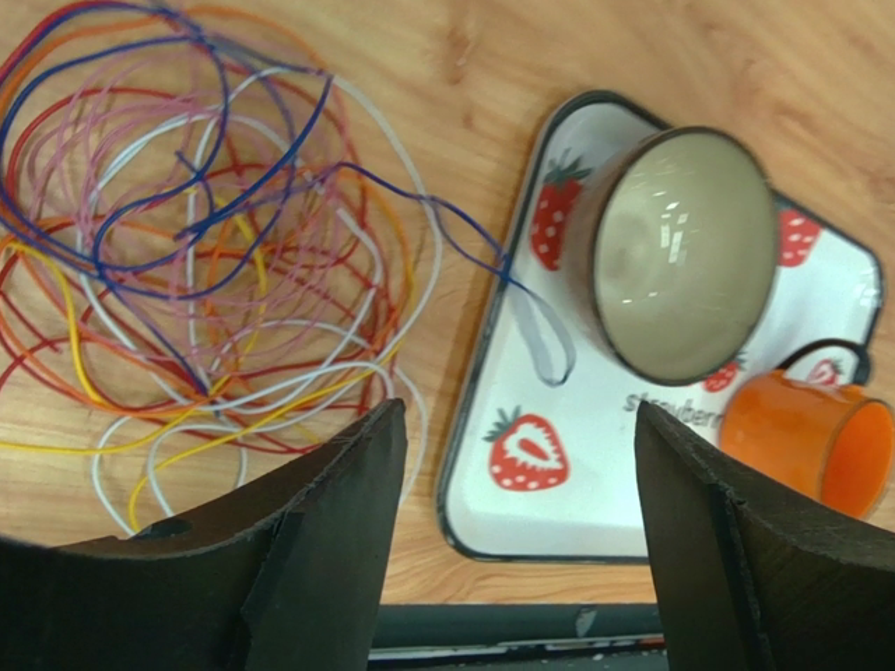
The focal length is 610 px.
How far is it, along the gripper's heading, from the fingertips to the orange mug, in centimeters? Roughly is fine. Tell me briefly.
Close to 12 cm.

Do we move right or left to line up with the orange mug? Tell me briefly.
Right, that's it.

Tell me whether the jaws would still fall short of the beige bowl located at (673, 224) once pushed 10 cm along their axis. Answer yes or no.
yes

How far is the fingertip position from the strawberry-print tray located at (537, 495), in centimeters? Roughly is fine. Tell me briefly.
About 23 cm from the strawberry-print tray.

Which way is the beige bowl from the fingertips, left or right, and how far, in centimeters? Roughly is fine. Tell me briefly.
About 8 cm to the right.

